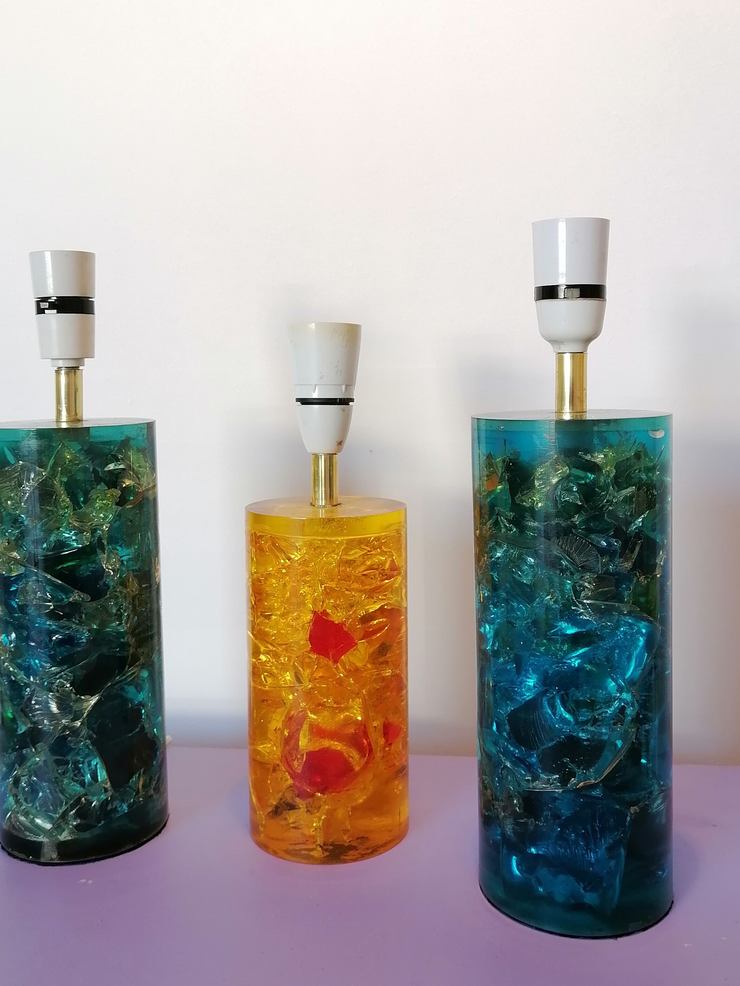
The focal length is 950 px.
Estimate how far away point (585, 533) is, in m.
0.448
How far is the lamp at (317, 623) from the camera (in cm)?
57.3
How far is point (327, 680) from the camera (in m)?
0.528
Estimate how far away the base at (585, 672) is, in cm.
50.3
